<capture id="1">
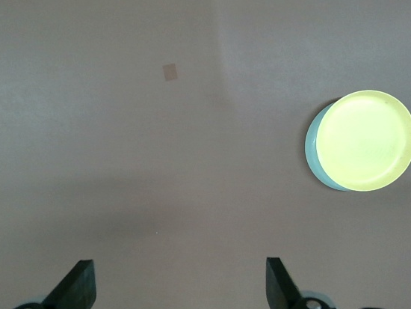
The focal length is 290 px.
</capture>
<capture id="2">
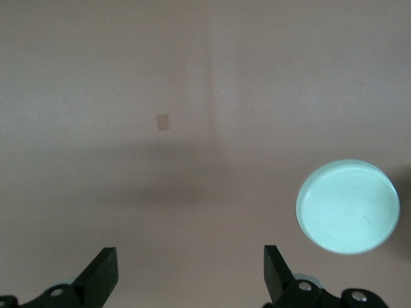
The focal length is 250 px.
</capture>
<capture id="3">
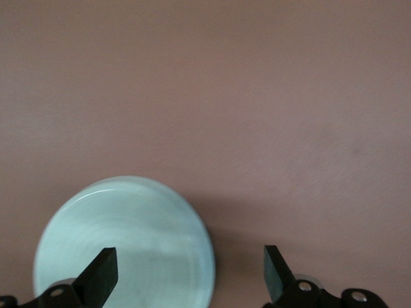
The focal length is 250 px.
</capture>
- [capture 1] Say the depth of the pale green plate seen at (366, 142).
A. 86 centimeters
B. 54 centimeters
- B
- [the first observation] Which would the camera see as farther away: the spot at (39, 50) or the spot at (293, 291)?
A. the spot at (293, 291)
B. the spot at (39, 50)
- B
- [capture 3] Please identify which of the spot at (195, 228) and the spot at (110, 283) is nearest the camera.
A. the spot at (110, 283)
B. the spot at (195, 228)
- A
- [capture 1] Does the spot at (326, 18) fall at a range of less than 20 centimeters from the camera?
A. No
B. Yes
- A
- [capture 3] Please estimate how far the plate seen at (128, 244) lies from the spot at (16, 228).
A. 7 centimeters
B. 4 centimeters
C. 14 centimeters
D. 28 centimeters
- C
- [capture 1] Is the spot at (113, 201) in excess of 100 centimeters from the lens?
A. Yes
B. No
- B
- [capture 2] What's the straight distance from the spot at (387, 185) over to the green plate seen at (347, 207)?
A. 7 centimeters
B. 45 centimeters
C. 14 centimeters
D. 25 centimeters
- A
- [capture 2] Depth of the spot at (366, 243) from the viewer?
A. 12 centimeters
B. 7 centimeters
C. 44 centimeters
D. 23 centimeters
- C
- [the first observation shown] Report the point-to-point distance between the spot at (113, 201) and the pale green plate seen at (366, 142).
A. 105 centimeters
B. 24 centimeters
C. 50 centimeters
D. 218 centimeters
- C
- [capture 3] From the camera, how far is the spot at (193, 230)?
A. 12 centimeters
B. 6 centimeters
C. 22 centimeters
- C
